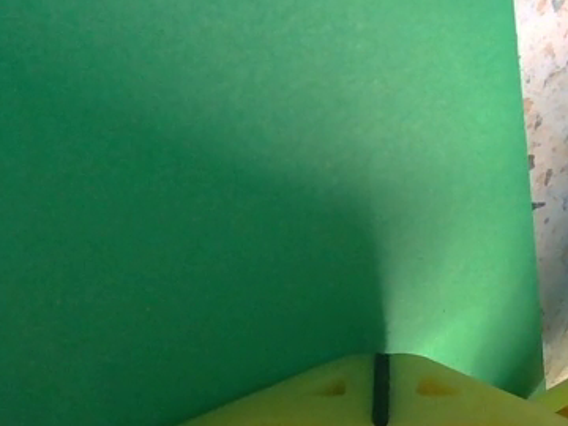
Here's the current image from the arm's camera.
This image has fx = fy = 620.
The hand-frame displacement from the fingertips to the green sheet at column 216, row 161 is 1.7 cm to the left, 4.5 cm up and 1.3 cm back.
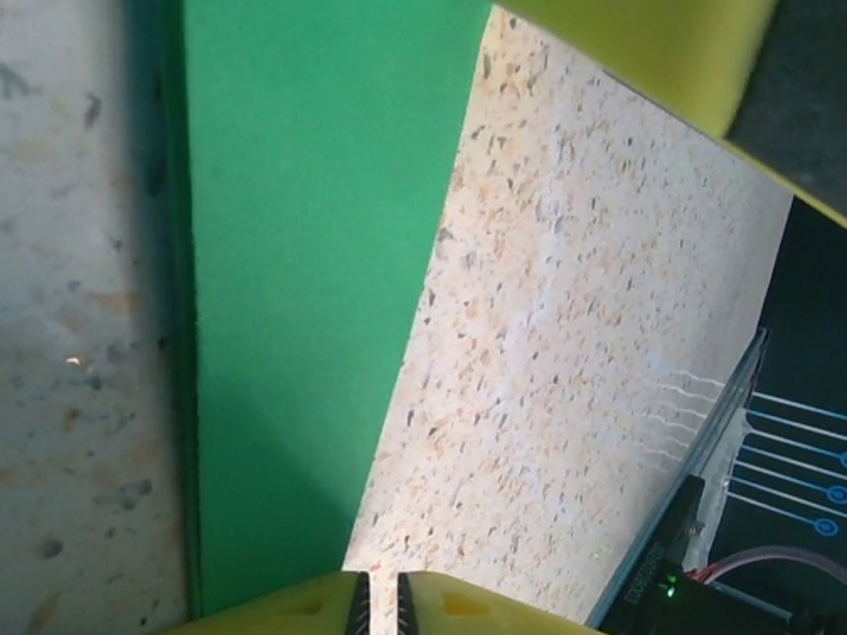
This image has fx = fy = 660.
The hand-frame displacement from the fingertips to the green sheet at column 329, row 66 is 0.5 cm to the left, 7.0 cm up and 0.0 cm forward.
